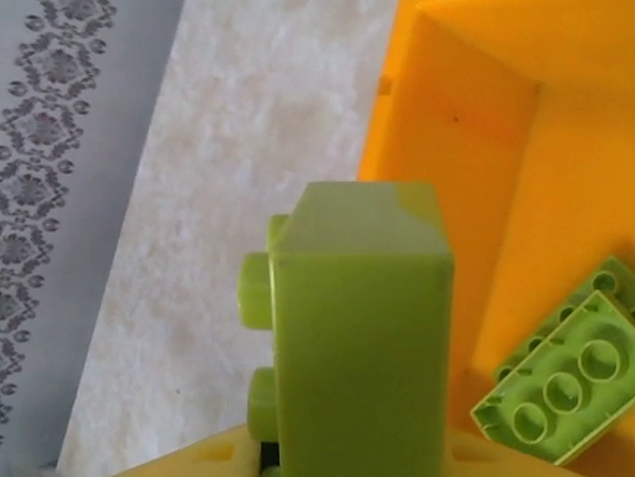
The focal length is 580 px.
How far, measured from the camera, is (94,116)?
0.567m

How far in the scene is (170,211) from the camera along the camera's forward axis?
0.472 m

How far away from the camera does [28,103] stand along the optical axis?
0.531 m

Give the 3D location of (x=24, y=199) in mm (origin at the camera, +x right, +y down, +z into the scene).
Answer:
(-277, -37, 554)

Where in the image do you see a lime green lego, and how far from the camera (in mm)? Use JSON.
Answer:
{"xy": [359, 378], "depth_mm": 66}

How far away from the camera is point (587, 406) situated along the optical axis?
0.574ft

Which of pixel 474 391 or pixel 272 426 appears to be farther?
pixel 474 391

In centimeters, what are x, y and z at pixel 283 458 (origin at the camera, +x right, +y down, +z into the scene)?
(-0.4, 2.7, 7.0)

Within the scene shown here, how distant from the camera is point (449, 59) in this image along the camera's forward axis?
0.621 ft

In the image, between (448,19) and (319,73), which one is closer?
(448,19)

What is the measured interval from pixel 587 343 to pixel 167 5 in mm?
531

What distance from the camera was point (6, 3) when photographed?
49.9 cm

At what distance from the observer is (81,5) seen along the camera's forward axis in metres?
0.532

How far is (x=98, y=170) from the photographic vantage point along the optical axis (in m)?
0.585

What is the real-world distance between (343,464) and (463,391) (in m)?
0.177

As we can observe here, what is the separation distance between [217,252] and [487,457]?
0.342m

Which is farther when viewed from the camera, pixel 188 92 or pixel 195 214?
pixel 188 92

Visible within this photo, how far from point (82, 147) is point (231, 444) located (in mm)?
546
